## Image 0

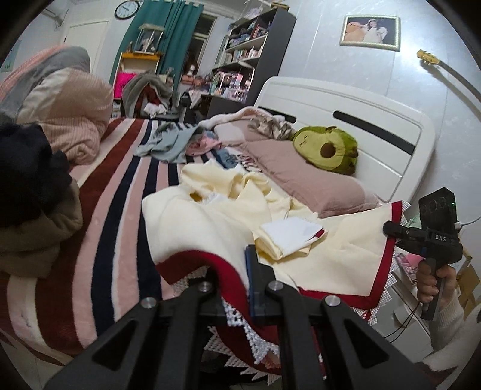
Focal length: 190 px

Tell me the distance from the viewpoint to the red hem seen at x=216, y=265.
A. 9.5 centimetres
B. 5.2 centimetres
A
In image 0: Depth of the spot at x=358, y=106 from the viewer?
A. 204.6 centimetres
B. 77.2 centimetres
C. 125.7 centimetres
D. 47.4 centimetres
B
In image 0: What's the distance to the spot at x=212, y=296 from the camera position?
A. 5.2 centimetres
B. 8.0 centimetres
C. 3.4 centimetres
B
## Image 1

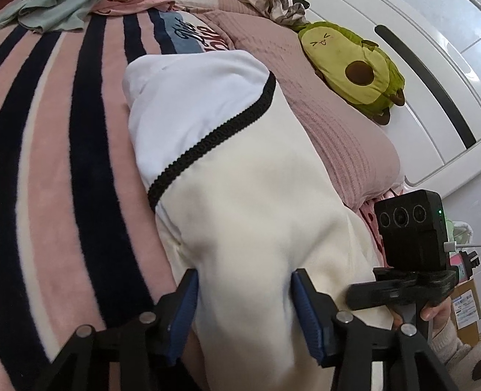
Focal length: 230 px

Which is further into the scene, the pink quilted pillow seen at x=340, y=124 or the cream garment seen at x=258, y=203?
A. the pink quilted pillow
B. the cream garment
A
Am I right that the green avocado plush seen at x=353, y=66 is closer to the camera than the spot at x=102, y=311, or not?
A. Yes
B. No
B
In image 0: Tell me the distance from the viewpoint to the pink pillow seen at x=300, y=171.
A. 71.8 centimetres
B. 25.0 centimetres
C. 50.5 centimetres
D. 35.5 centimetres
A
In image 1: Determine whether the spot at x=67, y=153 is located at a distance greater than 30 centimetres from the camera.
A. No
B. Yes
A
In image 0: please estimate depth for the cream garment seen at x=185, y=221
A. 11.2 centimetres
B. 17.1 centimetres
A
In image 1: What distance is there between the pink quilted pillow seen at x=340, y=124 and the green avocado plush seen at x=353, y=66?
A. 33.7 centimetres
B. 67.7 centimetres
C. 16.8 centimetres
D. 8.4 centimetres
A
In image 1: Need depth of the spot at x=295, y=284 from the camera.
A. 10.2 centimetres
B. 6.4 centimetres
A
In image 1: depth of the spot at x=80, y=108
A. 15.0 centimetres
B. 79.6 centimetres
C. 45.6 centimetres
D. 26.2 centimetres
A
